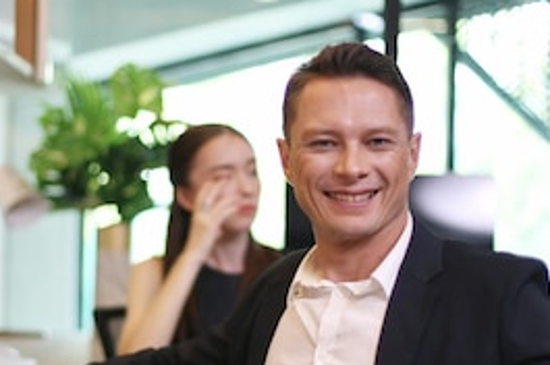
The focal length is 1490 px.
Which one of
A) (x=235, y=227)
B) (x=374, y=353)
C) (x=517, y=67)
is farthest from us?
(x=517, y=67)

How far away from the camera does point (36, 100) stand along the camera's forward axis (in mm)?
5780

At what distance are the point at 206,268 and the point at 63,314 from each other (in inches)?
75.1

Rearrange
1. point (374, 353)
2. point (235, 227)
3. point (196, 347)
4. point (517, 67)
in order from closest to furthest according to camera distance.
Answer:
1. point (374, 353)
2. point (196, 347)
3. point (235, 227)
4. point (517, 67)

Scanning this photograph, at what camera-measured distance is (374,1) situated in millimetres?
5392

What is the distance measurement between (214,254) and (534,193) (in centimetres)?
181

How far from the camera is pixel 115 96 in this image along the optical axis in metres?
5.32

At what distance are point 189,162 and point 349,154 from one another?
1657 millimetres

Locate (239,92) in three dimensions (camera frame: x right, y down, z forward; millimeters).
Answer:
(-129, -329, 5447)

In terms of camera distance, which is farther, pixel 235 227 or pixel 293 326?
pixel 235 227

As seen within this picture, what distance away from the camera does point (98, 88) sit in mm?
5556

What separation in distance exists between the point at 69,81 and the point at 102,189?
0.42 meters

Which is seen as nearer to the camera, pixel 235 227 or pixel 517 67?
pixel 235 227

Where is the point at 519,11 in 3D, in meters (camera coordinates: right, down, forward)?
(0.87, -0.61, 5.39)

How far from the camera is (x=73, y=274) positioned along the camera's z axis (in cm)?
561

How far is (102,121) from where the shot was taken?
5293mm

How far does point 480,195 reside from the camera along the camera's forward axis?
498 centimetres

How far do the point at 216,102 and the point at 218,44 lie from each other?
0.21m

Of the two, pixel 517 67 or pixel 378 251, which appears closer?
pixel 378 251

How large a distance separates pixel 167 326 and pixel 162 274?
316mm

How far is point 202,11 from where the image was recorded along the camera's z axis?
18.1 feet

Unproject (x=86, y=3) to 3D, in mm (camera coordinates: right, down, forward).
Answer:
(-712, -676, 5615)

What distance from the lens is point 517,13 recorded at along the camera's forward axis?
17.7 ft
